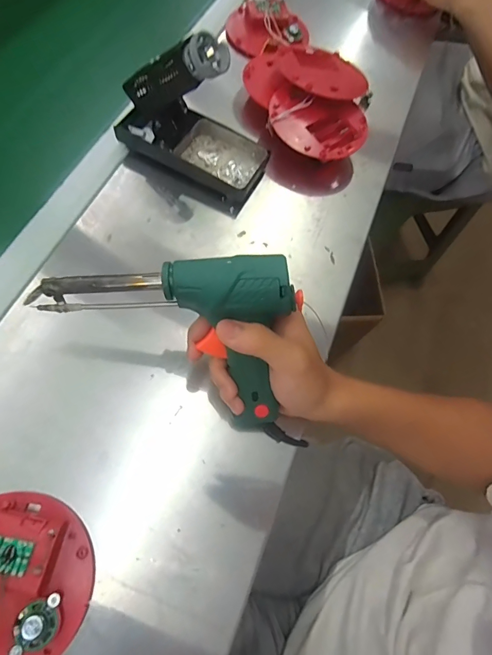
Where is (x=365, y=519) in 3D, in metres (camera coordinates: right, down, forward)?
(0.140, 0.224, 0.431)

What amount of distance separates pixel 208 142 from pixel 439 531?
0.509m

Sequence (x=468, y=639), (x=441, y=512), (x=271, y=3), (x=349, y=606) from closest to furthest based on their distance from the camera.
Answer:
1. (x=468, y=639)
2. (x=349, y=606)
3. (x=441, y=512)
4. (x=271, y=3)

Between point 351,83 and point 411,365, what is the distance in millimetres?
1011

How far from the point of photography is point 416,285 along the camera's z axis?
129.4 cm

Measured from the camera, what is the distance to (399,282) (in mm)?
1308

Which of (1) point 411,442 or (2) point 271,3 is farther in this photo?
(2) point 271,3

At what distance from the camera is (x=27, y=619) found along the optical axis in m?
0.251

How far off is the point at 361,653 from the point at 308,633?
55mm

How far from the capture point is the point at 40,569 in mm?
261

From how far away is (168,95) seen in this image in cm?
40.9

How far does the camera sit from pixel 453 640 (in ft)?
0.960

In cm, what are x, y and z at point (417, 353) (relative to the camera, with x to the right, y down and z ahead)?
(59.3, 9.0, 127.9)

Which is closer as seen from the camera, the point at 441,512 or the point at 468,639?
the point at 468,639

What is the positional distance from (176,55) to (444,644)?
1.798ft

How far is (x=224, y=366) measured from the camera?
0.981 feet

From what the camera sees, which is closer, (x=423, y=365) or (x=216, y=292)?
(x=216, y=292)

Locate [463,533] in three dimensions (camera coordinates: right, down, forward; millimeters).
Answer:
(232, 219, 392)

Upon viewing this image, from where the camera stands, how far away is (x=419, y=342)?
1.282 meters

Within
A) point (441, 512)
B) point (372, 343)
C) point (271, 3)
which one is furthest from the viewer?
point (372, 343)

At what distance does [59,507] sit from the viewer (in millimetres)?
290

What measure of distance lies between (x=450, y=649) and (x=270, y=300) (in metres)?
0.308

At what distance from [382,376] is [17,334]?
3.761ft
